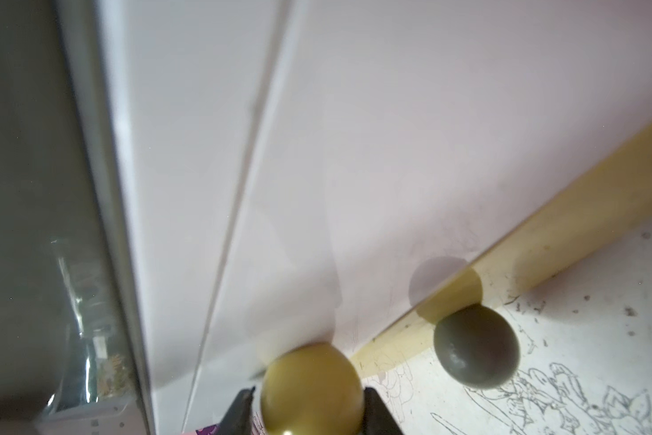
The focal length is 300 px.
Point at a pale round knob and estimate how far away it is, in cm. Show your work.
Pixel: (311, 399)
Edges: (261, 411), (363, 398)
Size in the image = sqrt((363 - 261)**2 + (411 - 398)**2) = 103 px
True size ~ 3.0 cm
Distance = focal length * true size / size in the image = 300 * 3.0 / 103 = 8.7 cm
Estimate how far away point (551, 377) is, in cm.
12.4
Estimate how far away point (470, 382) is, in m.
0.113
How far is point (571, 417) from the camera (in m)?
0.119
